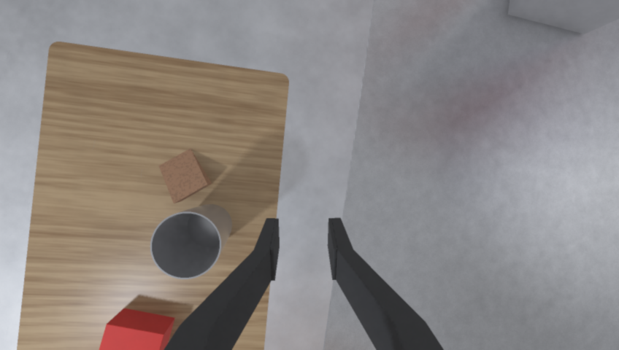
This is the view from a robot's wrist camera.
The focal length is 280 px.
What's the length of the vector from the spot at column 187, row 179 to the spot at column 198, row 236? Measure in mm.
78
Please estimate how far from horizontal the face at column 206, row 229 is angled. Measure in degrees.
0
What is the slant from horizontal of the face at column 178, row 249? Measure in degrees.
88
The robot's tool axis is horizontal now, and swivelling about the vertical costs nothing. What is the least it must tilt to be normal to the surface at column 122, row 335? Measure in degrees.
90
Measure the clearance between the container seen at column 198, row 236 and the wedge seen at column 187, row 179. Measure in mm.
17
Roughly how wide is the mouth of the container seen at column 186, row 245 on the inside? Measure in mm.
62
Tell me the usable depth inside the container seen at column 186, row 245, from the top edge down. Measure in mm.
104
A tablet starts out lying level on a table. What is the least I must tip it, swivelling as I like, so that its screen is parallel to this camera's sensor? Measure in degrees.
8
